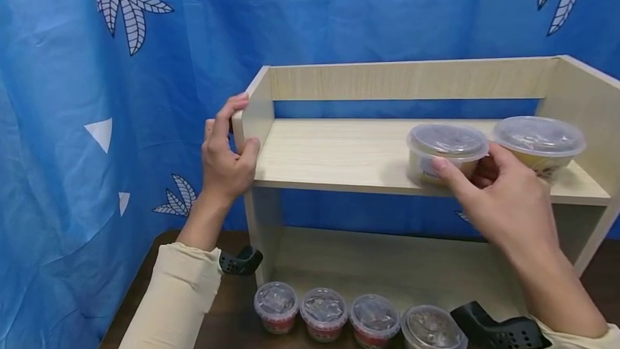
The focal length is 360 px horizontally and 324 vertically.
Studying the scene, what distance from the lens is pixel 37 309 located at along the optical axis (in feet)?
1.311

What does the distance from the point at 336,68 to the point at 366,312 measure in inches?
15.93

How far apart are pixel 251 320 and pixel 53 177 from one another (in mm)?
409

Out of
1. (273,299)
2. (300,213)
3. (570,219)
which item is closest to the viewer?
(570,219)

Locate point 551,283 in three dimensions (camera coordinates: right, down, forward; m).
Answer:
(0.188, 0.095, 0.341)

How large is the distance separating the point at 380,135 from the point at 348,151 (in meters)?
0.074

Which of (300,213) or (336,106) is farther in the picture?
(300,213)

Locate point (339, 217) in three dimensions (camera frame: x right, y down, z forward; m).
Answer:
(0.057, 0.096, 0.771)

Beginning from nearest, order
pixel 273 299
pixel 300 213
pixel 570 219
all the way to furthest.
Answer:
pixel 570 219
pixel 273 299
pixel 300 213

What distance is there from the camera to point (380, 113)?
0.626 m

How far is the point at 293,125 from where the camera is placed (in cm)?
59.8

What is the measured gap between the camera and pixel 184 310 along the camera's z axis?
36.1 cm

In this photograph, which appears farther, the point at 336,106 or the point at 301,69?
the point at 336,106

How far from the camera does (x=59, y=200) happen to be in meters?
0.398

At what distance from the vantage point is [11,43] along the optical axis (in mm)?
330

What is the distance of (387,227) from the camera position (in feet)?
2.495

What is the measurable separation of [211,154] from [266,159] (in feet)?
0.384

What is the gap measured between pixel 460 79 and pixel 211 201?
401 millimetres

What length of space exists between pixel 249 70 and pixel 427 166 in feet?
1.045

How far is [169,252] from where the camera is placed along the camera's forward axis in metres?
0.383

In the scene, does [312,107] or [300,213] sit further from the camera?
[300,213]

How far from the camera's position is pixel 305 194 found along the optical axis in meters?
0.771

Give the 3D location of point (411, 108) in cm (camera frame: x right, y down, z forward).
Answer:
(16.1, -12.1, 62.3)
